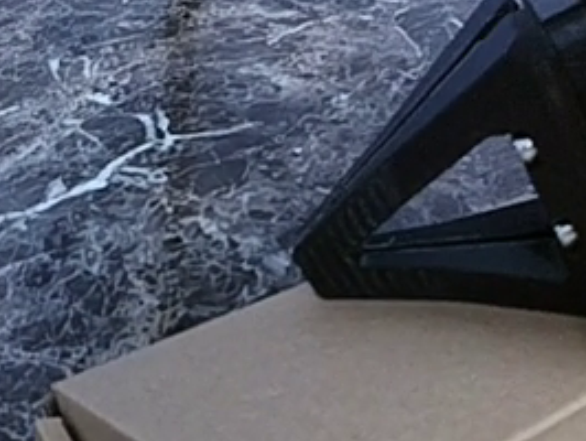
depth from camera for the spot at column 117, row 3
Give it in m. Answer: 0.449
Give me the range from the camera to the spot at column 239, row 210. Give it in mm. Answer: 303
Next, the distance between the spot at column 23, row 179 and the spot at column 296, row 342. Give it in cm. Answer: 18.6
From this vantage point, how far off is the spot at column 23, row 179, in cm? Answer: 30.0
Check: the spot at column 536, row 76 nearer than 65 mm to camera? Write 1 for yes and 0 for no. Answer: 0
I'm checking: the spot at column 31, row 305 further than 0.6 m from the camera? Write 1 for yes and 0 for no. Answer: 0
